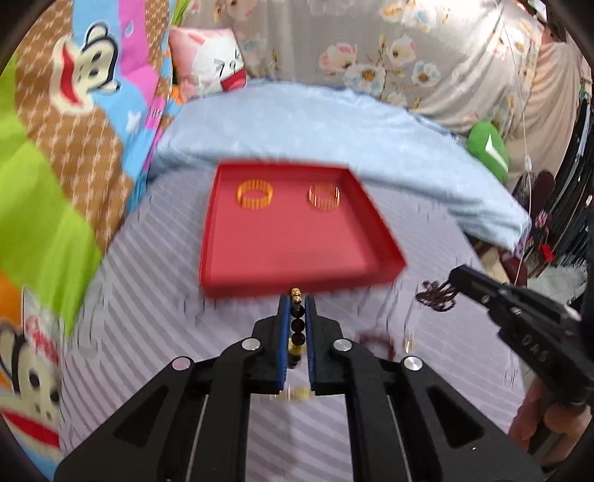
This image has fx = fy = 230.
range to the surface at (303,129):
55 cm
camera range to the surface at (107,300):
21 cm
which farther the surface at (382,71) vs the surface at (376,284):
the surface at (382,71)
nearer of the surface at (436,345) and the surface at (393,120):
the surface at (436,345)
the surface at (331,200) distance to camera:
40 cm
the surface at (382,71)–the surface at (331,200) distance:
99 cm
